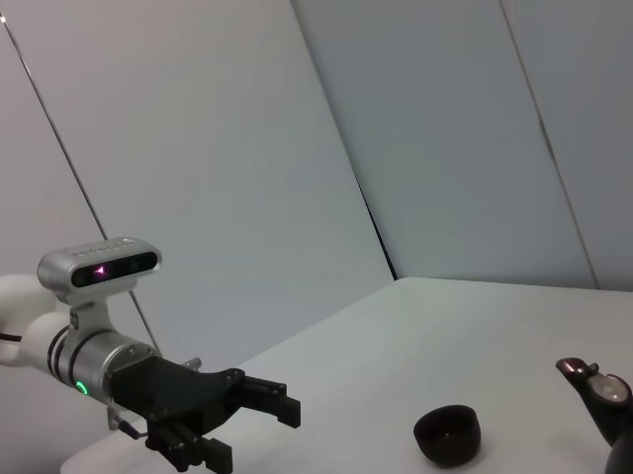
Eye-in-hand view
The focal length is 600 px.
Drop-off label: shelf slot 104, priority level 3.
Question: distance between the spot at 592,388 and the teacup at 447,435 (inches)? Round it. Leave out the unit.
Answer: 6

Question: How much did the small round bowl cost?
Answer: Can't tell from the photo.

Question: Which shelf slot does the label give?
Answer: The label gives shelf slot 104.

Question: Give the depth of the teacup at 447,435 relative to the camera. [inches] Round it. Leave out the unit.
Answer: 19

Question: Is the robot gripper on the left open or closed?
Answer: Open.

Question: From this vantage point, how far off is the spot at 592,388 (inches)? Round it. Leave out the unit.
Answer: 13

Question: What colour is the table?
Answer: White.

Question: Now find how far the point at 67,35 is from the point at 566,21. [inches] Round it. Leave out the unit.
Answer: 25

